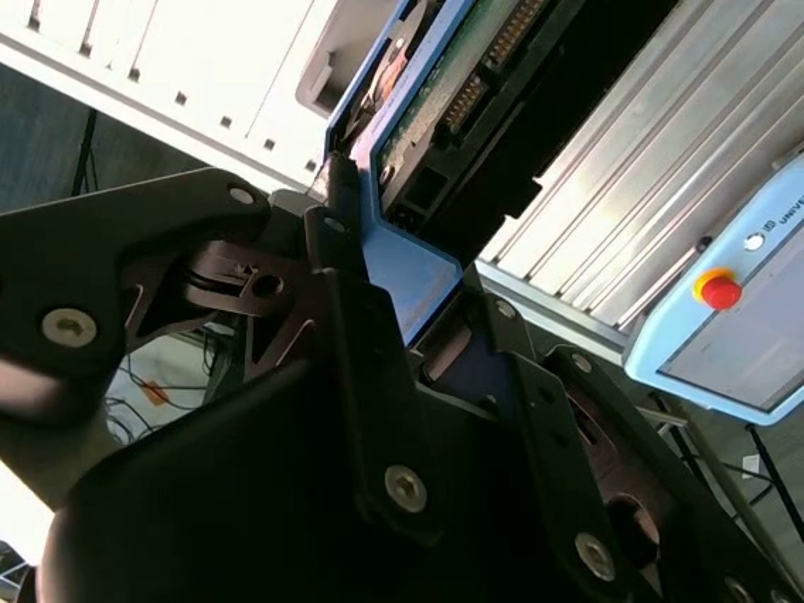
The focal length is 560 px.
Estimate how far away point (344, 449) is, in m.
0.071
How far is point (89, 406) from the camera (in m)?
0.069
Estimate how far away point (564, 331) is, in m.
0.578
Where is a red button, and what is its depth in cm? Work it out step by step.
Pixel: (721, 292)
Edge pixels: (708, 280), (733, 305)
Apparent size = sqrt((733 - 708)^2 + (305 - 280)^2) = 35 px
Actual size ≈ 3.0 cm
Depth = focal length * actual size / apparent size = 560 * 3.0 / 35 = 48.0 cm
